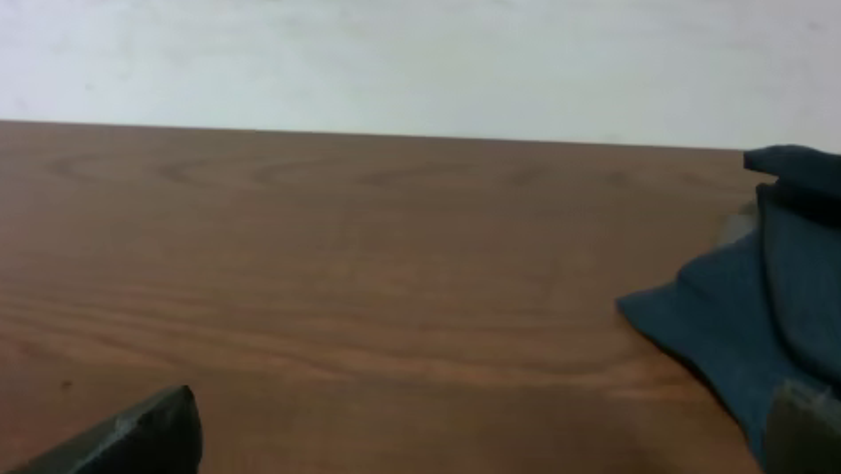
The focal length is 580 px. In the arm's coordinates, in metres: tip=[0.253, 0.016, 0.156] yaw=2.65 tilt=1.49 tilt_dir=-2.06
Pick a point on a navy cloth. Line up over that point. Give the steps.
Navy cloth: pixel (838, 293)
Where the gripper would land: below the image
Offset right in the image ≈ 0.204 m
Offset up in the image ≈ 0.200 m
Image right, in the arm's axes = (cos(yaw), sin(yaw)) = (cos(2.65), sin(2.65)) = (-0.882, 0.472)
Image up, in the arm's axes = (-sin(yaw), cos(yaw)) = (-0.472, -0.882)
Move = offset right * image right + offset up * image up = 0.204 * (-0.882, 0.472) + 0.200 * (-0.472, -0.882) = (-0.274, -0.080) m
Target = tip + move = (0.253, 0.016) + (-0.274, -0.080) = (-0.021, -0.064) m
Distance to move = sqrt((-0.274)^2 + (-0.080)^2) = 0.285 m
Already lined up (within 0.02 m)? 0.285 >= 0.02, so no
